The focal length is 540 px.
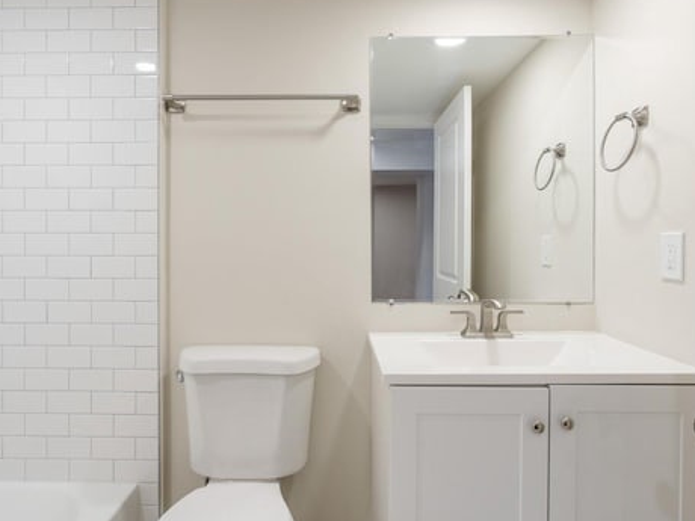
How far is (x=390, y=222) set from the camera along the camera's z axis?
1.96m

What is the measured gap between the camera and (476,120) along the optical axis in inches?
75.4

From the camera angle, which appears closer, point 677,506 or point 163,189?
point 677,506

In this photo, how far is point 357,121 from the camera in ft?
6.42

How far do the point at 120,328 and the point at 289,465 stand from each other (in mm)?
772

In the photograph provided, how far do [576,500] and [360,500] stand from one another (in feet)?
2.93

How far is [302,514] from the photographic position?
2.00 m

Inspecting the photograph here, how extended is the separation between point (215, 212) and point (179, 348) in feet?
1.70

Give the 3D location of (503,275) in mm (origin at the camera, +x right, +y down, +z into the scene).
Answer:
(557, 53, 1959)

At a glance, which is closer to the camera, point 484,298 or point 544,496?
point 544,496

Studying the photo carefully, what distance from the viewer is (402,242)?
6.43ft

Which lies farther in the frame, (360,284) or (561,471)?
(360,284)

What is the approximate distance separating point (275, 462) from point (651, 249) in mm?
1344

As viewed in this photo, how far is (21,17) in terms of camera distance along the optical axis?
1881mm

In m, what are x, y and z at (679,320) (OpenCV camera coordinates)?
(0.89, 0.16, 1.50)

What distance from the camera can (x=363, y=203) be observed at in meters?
1.97

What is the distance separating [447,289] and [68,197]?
1401mm

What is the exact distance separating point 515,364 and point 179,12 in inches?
67.2

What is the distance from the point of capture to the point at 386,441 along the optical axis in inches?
56.8

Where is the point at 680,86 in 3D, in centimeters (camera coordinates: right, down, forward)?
(88, -46, 147)

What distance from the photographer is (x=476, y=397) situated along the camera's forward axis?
4.36ft
